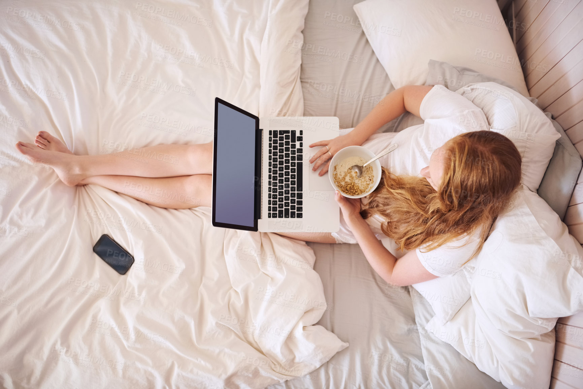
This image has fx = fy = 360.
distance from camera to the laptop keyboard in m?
Approximately 1.115 m.
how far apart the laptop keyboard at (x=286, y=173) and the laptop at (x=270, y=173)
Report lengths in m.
Estimated: 0.047 m.
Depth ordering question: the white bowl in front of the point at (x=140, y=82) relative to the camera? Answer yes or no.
Yes
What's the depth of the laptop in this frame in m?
Roughly 1.111 m.
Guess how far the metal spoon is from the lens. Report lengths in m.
Estimated at 0.985 m.
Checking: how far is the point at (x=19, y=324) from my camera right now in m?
The depth is 0.999 m.
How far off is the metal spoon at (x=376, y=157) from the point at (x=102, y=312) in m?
roughly 0.899 m
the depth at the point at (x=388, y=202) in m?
Estimated at 1.057 m.
